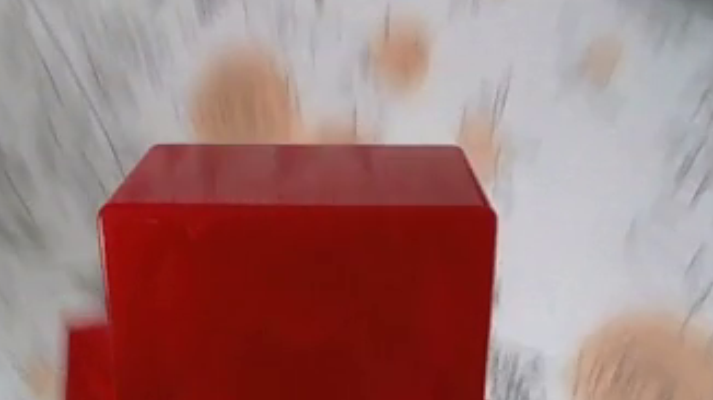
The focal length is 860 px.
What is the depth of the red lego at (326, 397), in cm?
6.6
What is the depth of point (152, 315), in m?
0.066
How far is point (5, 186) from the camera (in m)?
0.333
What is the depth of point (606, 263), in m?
0.230
